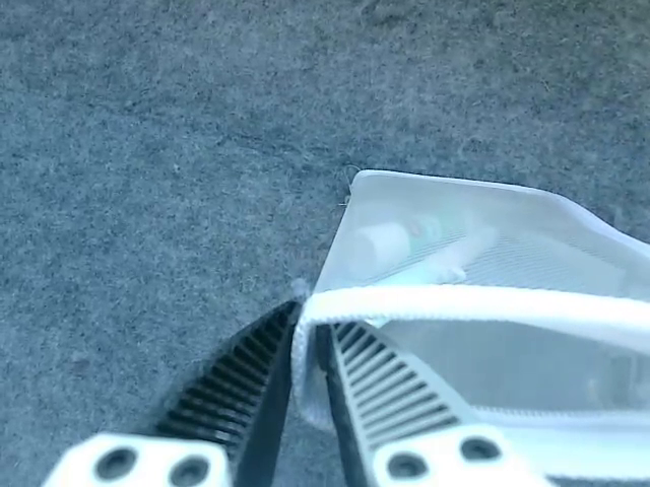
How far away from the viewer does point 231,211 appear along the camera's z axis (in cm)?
28.1

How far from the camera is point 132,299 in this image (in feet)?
0.910

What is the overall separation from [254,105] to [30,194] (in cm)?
14.9

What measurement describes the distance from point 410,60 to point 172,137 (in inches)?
6.17

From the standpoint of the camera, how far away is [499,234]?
0.836 feet

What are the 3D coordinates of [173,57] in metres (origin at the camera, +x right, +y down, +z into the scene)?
(-0.094, -0.116, 0.291)

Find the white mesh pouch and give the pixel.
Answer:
[488,336]

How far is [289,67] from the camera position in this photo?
0.951 ft

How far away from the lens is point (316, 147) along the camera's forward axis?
0.933 feet

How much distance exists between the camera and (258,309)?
0.275 metres

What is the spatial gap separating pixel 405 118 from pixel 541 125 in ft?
0.272

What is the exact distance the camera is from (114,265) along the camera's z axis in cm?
27.9

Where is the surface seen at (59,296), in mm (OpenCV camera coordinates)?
(-159, 34, 279)

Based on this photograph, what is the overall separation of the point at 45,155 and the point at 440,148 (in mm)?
245

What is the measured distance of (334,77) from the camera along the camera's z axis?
28.9cm
